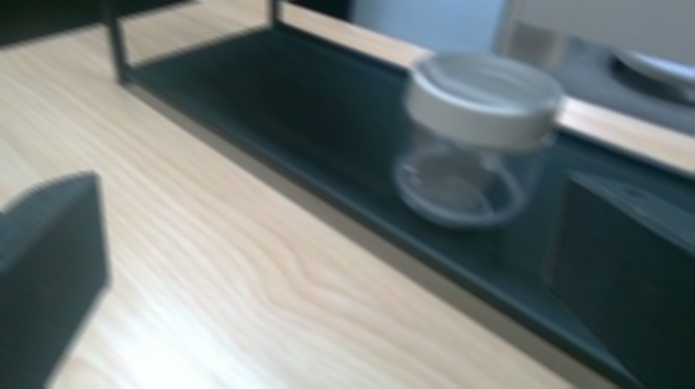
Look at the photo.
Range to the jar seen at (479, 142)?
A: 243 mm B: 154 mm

A

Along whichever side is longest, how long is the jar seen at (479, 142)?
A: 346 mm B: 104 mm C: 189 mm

B

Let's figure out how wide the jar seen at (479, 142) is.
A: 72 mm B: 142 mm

A

